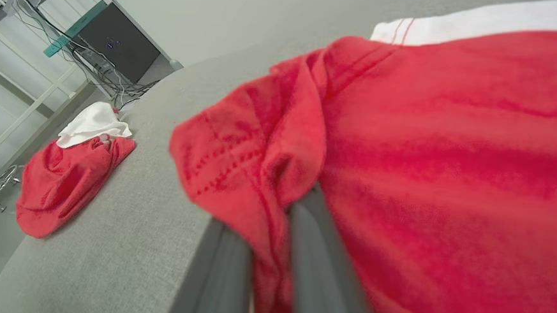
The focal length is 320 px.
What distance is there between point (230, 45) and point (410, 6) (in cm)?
66.4

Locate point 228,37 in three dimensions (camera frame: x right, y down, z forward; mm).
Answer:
(-140, -330, 830)

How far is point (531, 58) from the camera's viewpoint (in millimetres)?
138

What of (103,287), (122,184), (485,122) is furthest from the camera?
(122,184)

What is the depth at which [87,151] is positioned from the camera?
39.4 cm

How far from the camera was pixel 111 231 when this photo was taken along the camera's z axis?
29.7cm

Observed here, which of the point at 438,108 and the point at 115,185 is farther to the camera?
the point at 115,185

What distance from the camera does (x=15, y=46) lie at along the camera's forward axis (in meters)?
2.205

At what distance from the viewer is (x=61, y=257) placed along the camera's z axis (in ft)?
1.084

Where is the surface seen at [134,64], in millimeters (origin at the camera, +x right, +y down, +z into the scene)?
(-928, -591, 1936)

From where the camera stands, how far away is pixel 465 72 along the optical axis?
145 millimetres

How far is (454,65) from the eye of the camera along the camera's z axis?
5.92 inches

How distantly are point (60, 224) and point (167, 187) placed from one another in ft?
0.571

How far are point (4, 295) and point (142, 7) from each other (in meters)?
0.796

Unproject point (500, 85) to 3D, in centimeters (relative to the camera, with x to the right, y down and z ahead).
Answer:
(9.9, -3.2, 13.6)

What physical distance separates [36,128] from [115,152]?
2.626 meters

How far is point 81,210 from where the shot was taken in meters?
0.370

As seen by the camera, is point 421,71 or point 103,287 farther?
point 103,287

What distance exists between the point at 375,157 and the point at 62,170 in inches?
16.20

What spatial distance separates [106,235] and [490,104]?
0.319 meters

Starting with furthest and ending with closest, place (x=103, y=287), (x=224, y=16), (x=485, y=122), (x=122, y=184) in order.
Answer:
(x=224, y=16), (x=122, y=184), (x=103, y=287), (x=485, y=122)

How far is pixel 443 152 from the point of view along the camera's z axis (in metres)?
0.124
